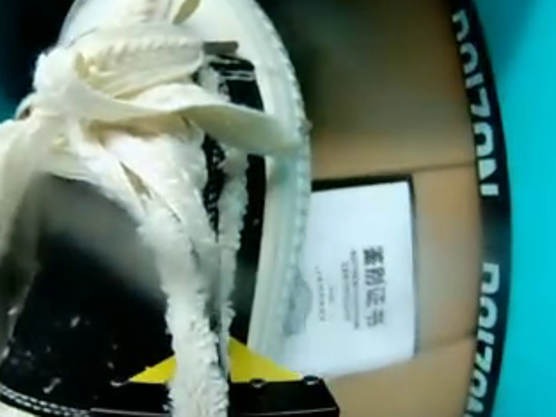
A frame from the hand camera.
In this image, the depth of the shoebox at pixel column 539, row 144 is roughly 16.0 centimetres.
The distance from the shoebox at pixel column 539, row 144 to the surface at column 496, row 290 is 8.9 centimetres.
From where the picture was taken, the surface at column 524, row 167 is about 17.2 centimetres away.
The surface at column 443, row 197 lies at a distance from the surface at column 400, row 295 of about 6.2 centimetres.
Measured in 3D, the distance from the surface at column 47, row 0 to the surface at column 327, row 343 is 26.5 centimetres.
The surface at column 400, row 295 sits 21.0 centimetres from the camera.
The surface at column 443, row 197 is at a depth of 21.1 centimetres.
Seen from the camera, the surface at column 496, row 290 lies at a depth of 19.7 centimetres.
